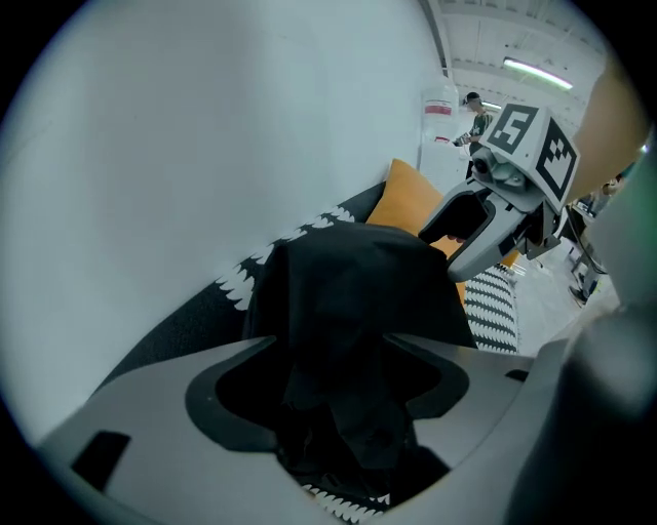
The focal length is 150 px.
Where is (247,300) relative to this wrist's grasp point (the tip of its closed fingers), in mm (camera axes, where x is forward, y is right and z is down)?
(84, -118, 0)

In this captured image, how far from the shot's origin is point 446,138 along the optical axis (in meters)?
0.761

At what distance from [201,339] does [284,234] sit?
0.219 meters

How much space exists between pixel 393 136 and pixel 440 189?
0.762 m

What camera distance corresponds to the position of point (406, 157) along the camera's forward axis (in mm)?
715

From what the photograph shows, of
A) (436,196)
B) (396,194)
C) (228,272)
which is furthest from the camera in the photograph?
(436,196)

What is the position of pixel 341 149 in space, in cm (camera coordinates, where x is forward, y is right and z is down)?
(32.1, 3.0, -27.0)

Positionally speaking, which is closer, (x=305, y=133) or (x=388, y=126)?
(x=305, y=133)

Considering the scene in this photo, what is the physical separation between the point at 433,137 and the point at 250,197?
1.323m

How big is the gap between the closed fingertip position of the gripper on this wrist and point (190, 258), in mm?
210

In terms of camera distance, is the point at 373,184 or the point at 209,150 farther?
the point at 373,184

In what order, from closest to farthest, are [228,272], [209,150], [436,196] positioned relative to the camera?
[209,150], [228,272], [436,196]

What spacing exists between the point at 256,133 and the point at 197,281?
0.230m

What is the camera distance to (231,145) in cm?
15.6

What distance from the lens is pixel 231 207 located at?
0.635ft

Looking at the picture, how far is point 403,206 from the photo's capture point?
0.329m

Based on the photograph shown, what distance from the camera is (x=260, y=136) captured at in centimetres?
18.0

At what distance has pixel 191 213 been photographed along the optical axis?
0.152 metres

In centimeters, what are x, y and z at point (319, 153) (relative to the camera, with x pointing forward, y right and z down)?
(28.0, -1.9, -22.4)

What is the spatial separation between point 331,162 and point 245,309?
33.5 centimetres

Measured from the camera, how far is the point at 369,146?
0.403 metres

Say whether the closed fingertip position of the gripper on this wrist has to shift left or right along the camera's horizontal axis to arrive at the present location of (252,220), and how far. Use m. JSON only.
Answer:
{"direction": "left", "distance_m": 0.130}

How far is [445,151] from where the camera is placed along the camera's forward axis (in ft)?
2.561

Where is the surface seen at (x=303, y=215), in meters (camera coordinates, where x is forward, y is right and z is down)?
(0.311, -0.053, -0.096)

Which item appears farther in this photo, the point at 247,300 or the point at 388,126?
the point at 388,126

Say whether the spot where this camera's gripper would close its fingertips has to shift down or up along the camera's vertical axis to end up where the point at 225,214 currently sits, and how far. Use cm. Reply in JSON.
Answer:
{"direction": "up", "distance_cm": 12.0}

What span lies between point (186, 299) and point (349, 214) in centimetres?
35.8
